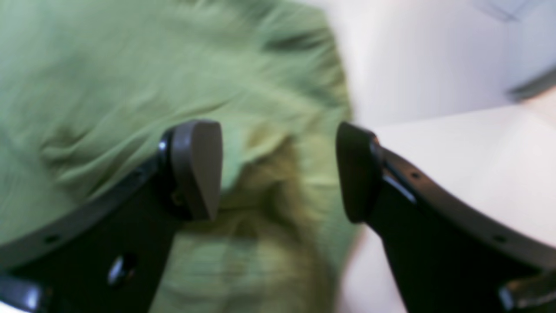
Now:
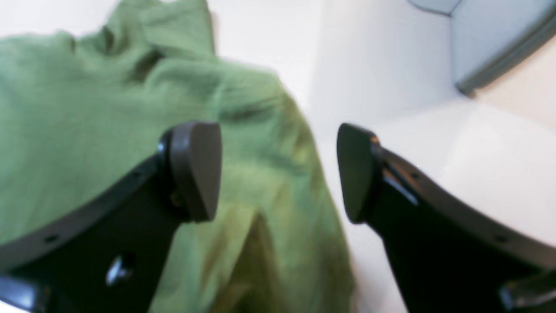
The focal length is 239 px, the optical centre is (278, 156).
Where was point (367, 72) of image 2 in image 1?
[418, 64]
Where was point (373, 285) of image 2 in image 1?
hidden
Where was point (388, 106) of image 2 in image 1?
[436, 101]
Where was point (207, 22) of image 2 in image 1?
out of view
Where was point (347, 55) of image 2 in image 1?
[399, 45]
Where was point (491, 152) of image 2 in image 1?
[535, 159]
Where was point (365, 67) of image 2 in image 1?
[416, 59]
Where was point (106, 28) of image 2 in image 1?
out of view
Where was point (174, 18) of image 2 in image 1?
out of view
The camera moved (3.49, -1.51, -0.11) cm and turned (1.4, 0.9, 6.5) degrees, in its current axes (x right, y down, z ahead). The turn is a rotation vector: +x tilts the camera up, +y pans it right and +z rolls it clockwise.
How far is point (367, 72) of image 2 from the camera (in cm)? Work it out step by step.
Match in image 1: (418, 64)
Lens distortion: small
With the camera's turn undone = (418, 64) rotated by (-1.4, -0.9, -6.5) degrees = (401, 57)
Parallax in x = 401 - 367 = 34 px
Pixels from centre = 401 - 278 = 123 px
Depth = (focal length * move right - pixels from centre * move ahead) / parallax = (239 * 3.49 - 123 * (-0.11)) / 34 = (834.11 - (-13.53)) / 34 = 847.64 / 34 = 24.9 cm
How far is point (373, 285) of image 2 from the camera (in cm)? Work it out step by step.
Match in image 1: hidden, so can't triangulate
Estimated depth ~ 18.7 cm
